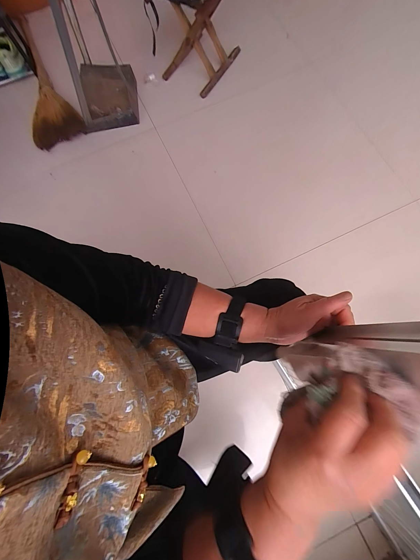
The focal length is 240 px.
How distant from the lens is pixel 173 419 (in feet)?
1.10

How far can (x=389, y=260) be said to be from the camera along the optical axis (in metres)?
1.00

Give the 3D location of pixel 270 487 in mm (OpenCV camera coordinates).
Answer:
(57, 194, 223)

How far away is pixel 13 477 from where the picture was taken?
155 mm

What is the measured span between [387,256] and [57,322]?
1.20 meters

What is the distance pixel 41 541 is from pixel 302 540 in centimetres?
20.5

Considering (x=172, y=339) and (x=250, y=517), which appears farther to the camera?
(x=172, y=339)

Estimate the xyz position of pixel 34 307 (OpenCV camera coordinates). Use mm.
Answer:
(-123, 19, 166)

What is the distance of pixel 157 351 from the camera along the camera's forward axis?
0.39m

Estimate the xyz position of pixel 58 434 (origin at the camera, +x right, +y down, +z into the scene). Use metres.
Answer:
(-0.127, 0.129, 0.199)

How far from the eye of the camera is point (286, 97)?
121.5cm

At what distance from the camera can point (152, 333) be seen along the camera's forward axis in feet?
1.30

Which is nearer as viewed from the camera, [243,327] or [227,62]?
[243,327]

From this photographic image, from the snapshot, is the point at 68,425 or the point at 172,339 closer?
the point at 68,425

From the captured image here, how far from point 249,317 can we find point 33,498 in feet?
0.88

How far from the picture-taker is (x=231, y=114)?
1244mm

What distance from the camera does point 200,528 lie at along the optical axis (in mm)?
256

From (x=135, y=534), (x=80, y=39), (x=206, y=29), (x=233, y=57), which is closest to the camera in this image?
(x=135, y=534)

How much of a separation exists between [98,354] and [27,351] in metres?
0.05

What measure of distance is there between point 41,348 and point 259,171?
148.2 cm

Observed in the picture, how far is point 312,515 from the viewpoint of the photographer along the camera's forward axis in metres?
0.20

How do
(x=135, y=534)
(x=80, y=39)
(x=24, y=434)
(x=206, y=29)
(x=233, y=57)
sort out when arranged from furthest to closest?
(x=233, y=57) → (x=206, y=29) → (x=80, y=39) → (x=135, y=534) → (x=24, y=434)

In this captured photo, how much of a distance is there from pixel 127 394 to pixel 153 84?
60.49 inches
